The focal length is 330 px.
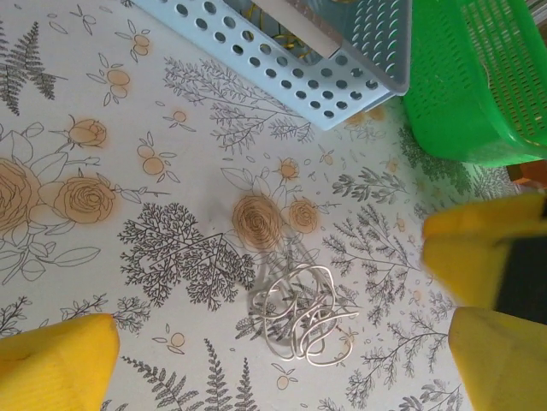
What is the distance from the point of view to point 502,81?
0.490 metres

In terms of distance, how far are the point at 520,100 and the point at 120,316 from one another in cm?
56.4

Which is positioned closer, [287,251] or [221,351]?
[221,351]

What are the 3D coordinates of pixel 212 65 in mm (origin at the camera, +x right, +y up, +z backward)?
(-49, 107, -253)

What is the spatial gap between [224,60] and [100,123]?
0.106 m

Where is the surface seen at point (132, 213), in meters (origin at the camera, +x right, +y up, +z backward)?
(-0.081, -0.004, -0.188)

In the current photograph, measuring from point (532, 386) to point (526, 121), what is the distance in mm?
523

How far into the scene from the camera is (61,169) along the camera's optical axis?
0.573 ft

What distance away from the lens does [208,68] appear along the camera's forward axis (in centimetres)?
25.0

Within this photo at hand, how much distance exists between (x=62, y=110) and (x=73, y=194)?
5.0cm

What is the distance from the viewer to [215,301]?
19.9cm

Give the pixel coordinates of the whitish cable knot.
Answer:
[303,318]

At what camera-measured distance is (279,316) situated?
0.719 feet

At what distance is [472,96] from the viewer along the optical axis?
0.988ft

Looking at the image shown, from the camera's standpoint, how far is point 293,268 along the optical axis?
23.7 centimetres

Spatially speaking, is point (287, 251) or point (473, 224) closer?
point (473, 224)

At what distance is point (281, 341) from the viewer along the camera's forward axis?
8.47 inches

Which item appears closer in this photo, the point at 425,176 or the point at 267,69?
the point at 267,69
